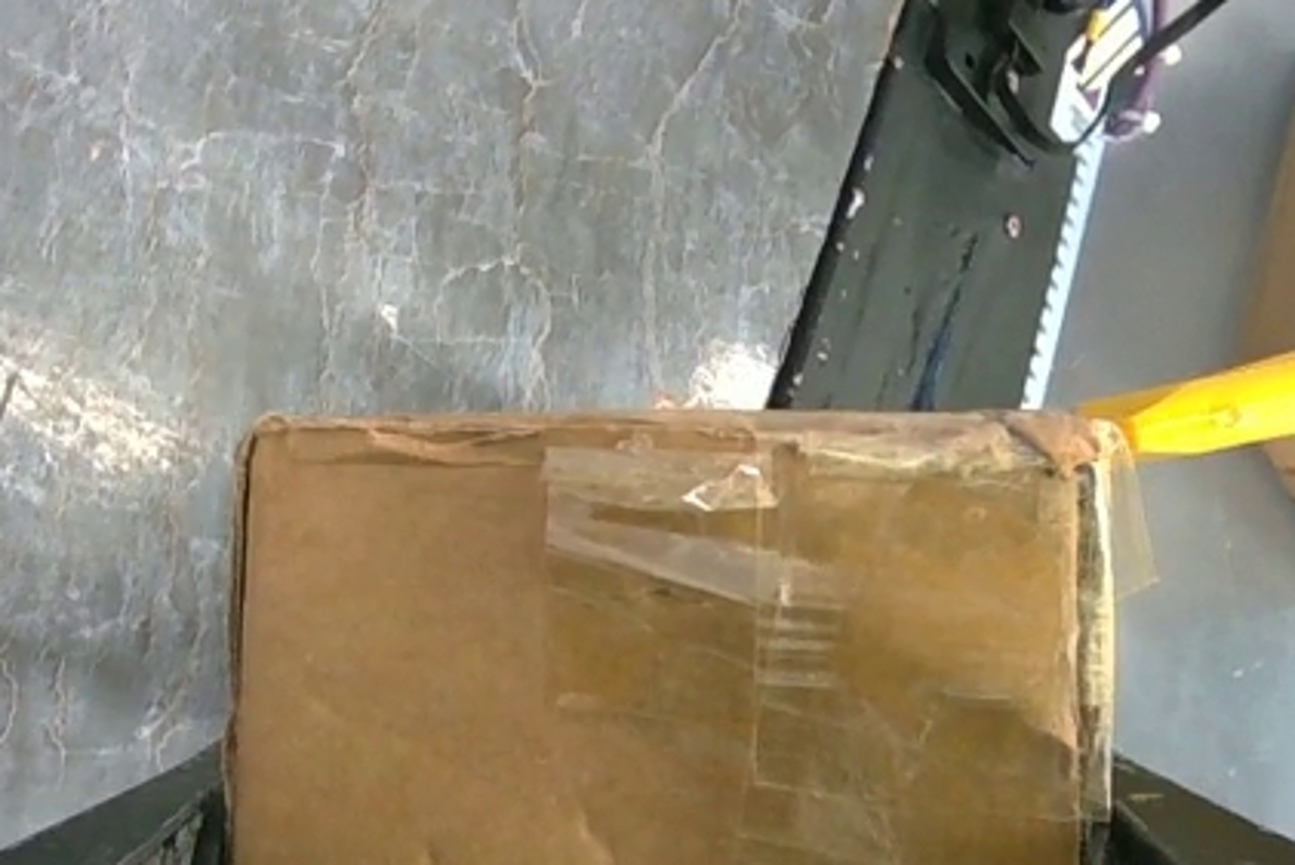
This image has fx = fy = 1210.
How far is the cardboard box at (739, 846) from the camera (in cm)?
9.5
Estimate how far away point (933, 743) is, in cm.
9.4
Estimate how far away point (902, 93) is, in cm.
43.7
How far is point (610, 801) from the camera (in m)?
0.093
